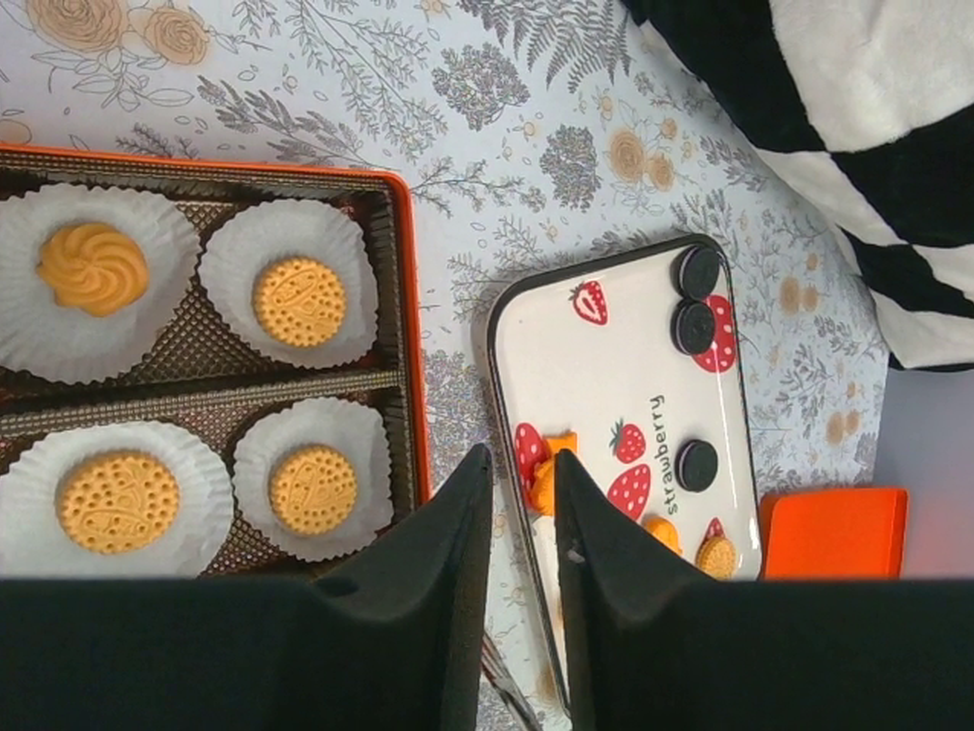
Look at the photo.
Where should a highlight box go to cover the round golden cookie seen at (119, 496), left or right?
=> left
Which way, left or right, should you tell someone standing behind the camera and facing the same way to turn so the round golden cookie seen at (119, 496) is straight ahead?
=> left
